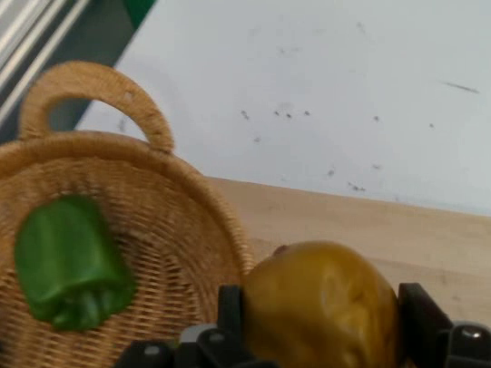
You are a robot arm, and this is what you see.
Input: How big is the green bell pepper near (x=71, y=262) along its longest side?
Output: Probably 9.1 cm.
Input: To pick up the green bell pepper near (x=71, y=262), how wide is it across?
Output: It measures about 6.4 cm.
Input: Can you tell me whether the yellow-orange bell pepper near (x=322, y=317) or the green bell pepper near (x=71, y=262) is closer to the camera?
Output: The yellow-orange bell pepper.
Input: In this picture, how far from the camera is the wicker basket near (x=173, y=195)?
Output: That's 38.6 cm.
Input: Could you work out the distance between the green bell pepper near (x=71, y=262) and the wicker basket near (x=173, y=195)?
Output: Around 8.5 cm.
